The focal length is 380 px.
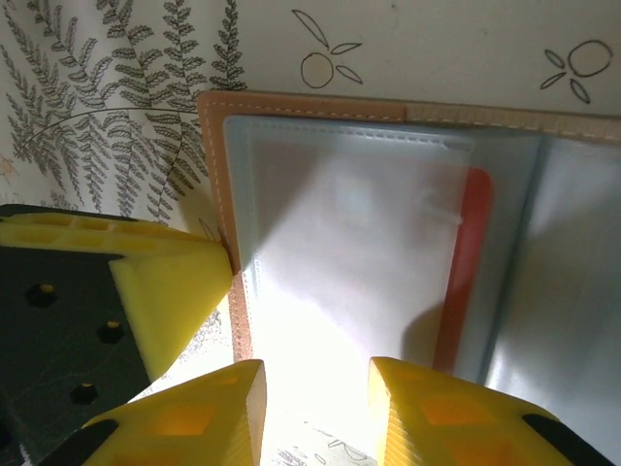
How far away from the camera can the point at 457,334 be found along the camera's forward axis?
3.31 inches

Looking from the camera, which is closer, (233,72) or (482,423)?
(482,423)

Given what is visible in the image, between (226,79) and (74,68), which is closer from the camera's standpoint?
(226,79)

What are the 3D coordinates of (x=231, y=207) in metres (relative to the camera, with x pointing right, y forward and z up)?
(-0.025, 0.115, 0.008)

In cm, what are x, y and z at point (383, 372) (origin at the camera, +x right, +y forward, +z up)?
(1.5, 8.1, -3.0)

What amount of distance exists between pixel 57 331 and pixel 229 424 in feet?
0.178

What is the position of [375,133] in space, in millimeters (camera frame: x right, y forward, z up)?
(12, 75, 20)

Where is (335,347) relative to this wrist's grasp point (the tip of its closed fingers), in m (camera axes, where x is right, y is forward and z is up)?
(0.005, 0.015, 0.003)

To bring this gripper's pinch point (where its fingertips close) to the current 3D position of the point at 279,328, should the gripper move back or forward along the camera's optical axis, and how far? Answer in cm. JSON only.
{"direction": "forward", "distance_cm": 2.6}

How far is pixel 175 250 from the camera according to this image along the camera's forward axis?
0.106m

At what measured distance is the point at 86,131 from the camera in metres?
0.145

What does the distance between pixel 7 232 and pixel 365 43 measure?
0.320 feet

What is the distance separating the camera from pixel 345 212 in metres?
0.086

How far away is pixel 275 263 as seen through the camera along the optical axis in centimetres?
10.7

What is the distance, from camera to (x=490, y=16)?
6.7 cm

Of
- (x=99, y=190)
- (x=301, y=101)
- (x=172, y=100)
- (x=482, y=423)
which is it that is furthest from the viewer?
(x=99, y=190)

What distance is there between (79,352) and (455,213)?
3.65 inches

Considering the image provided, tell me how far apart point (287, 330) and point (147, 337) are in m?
0.041

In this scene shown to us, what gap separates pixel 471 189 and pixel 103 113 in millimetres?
128

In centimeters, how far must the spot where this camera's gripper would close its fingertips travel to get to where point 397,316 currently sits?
2.5

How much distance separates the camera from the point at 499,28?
67mm

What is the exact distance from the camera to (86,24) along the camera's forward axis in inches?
4.76

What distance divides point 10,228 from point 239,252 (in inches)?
2.33

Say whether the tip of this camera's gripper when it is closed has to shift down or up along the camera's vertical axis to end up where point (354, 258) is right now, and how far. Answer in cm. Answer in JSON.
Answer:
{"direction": "up", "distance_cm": 2.9}

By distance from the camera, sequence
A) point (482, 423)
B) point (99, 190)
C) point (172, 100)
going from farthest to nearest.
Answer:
point (99, 190)
point (172, 100)
point (482, 423)

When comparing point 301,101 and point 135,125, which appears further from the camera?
point 135,125

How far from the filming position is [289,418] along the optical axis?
15.2cm
